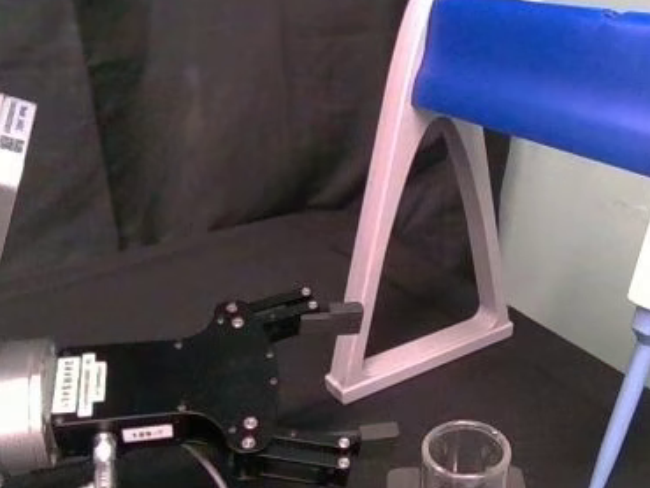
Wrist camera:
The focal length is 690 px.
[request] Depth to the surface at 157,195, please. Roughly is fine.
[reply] 0.75 m
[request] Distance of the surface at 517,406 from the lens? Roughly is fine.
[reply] 0.49 m
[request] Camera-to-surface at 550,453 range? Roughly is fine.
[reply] 0.44 m
